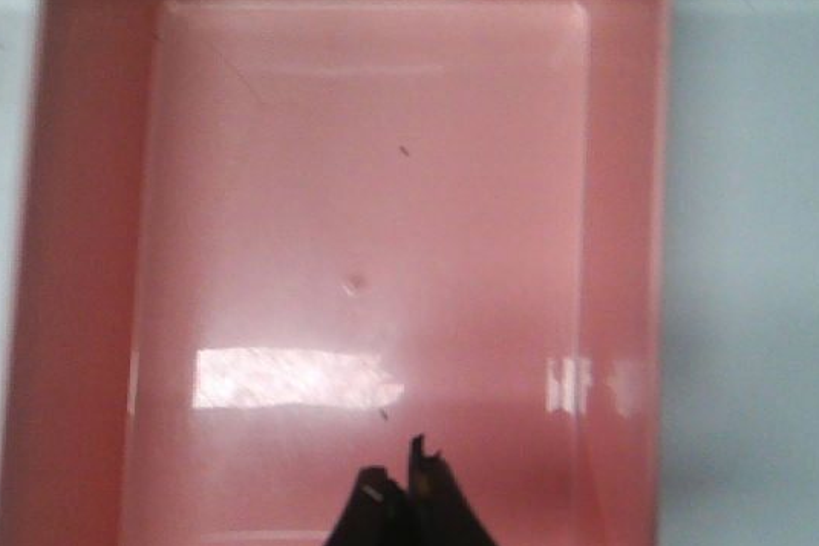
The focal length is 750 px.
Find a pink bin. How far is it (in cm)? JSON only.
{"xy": [343, 205], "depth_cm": 37.7}
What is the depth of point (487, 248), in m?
0.374
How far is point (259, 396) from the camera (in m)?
0.372
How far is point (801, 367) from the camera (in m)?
0.367
